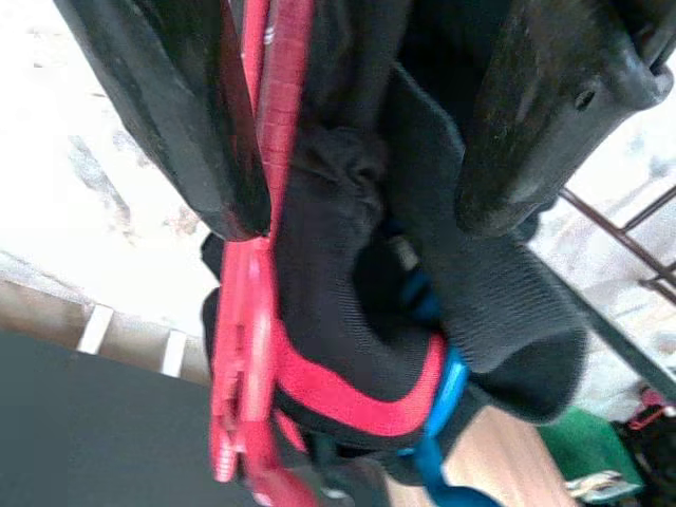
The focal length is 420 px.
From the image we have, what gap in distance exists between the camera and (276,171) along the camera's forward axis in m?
0.10

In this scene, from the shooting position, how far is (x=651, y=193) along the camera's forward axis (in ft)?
3.33

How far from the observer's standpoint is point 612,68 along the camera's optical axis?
0.05 meters

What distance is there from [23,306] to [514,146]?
1.15 metres

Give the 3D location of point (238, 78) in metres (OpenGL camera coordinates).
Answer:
(-0.015, 0.028, -0.065)

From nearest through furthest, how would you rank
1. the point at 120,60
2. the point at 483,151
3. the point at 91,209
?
the point at 120,60
the point at 483,151
the point at 91,209

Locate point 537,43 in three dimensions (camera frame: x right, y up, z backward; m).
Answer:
(0.029, 0.031, -0.061)

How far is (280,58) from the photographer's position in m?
0.10

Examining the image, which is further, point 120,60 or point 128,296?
point 128,296

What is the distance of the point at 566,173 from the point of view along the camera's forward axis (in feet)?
0.23

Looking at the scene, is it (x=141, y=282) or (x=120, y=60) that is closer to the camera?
(x=120, y=60)

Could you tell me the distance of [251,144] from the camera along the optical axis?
0.07 m

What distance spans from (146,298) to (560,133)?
1084 millimetres

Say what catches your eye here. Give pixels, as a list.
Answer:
- red hanger [247,349]
- black shirt [349,275]

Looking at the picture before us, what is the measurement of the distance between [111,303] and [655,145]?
51.78 inches

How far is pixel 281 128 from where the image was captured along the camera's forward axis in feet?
0.34

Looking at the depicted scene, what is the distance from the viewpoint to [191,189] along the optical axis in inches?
2.75
